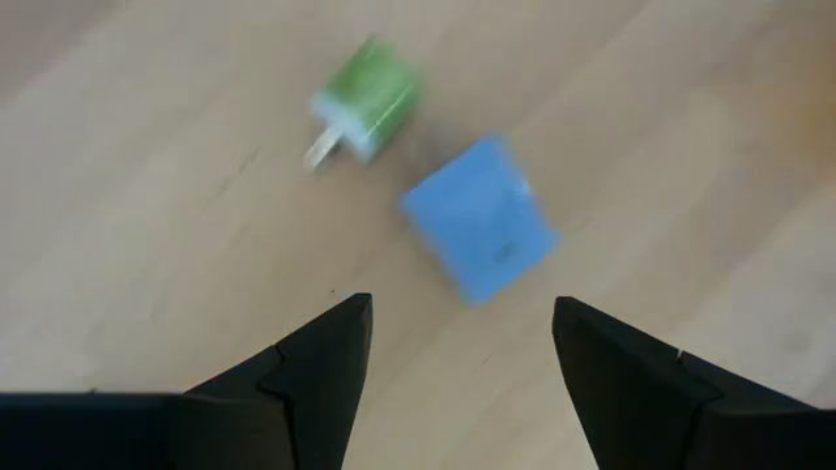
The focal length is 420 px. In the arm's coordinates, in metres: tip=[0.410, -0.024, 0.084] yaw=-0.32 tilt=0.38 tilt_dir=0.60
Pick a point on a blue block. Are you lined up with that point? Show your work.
Blue block: pixel (480, 221)
Spot straight below the gripper: (401, 272)
Gap right in the image ≈ 0.027 m
Gap up in the image ≈ 0.024 m
Image right, in the arm's axes = (cos(yaw), sin(yaw)) = (cos(-0.32), sin(-0.32)) = (0.949, -0.315)
Image up, in the arm's axes = (-sin(yaw), cos(yaw)) = (0.315, 0.949)
Move = gap right · image right + gap up · image up = 0.027 · (0.949, -0.315) + 0.024 · (0.315, 0.949) = (0.033, 0.014) m
Target = tip + move = (0.410, -0.024) + (0.033, 0.014) = (0.443, -0.010) m
Length of the move = √(0.033² + 0.014²) = 0.036 m
Lined up (within 0.02 m)? 0.036 ≥ 0.02, so no
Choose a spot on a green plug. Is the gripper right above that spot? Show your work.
Green plug: pixel (367, 97)
Spot straight below the gripper: (401, 272)
Gap right in the image ≈ -0.018 m
Gap up in the image ≈ 0.069 m
Image right, in the arm's axes = (cos(yaw), sin(yaw)) = (cos(-0.32), sin(-0.32)) = (0.949, -0.315)
Image up, in the arm's axes = (-sin(yaw), cos(yaw)) = (0.315, 0.949)
Move = gap right · image right + gap up · image up = -0.018 · (0.949, -0.315) + 0.069 · (0.315, 0.949) = (0.005, 0.071) m
Target = tip + move = (0.410, -0.024) + (0.005, 0.071) = (0.415, 0.047) m
Length of the move = √(0.005² + 0.071²) = 0.071 m
Lined up (within 0.02 m)? 0.071 ≥ 0.02, so no
